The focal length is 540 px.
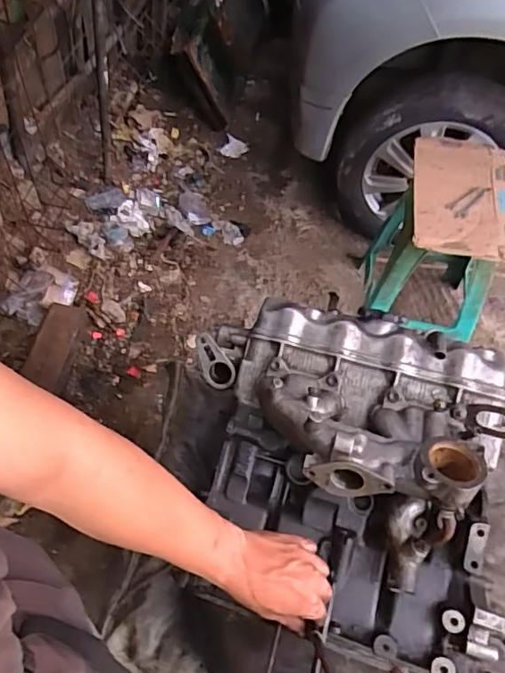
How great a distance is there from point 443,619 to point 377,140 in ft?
4.605

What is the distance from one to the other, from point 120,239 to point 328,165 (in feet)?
2.358

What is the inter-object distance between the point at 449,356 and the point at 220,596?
0.397 metres

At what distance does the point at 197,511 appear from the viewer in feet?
1.671

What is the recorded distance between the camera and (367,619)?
2.108ft

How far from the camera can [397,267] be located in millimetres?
1557

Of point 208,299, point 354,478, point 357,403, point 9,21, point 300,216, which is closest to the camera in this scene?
point 354,478

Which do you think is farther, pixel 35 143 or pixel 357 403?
pixel 35 143

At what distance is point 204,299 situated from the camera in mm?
1724

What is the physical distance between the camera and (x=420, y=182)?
1.510 meters

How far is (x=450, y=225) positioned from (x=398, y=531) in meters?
0.970

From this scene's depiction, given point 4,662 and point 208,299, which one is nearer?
point 4,662

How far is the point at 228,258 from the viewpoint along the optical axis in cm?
183.3

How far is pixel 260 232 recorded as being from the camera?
1.923 metres

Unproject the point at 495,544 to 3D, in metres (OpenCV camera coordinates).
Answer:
(0.355, 0.308, 0.879)

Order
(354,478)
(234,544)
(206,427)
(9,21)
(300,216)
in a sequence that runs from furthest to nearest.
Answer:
1. (300,216)
2. (9,21)
3. (206,427)
4. (354,478)
5. (234,544)

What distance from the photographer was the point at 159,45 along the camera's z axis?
200.0cm

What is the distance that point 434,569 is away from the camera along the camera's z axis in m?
0.670

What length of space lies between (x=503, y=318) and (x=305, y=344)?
134.5cm

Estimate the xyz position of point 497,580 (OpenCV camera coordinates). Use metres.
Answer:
(0.345, 0.351, 0.852)

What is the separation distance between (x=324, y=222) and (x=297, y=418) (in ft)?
4.822

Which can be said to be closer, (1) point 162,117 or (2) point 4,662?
(2) point 4,662

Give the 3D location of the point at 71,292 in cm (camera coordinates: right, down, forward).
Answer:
(-54.3, -13.2, 156.2)
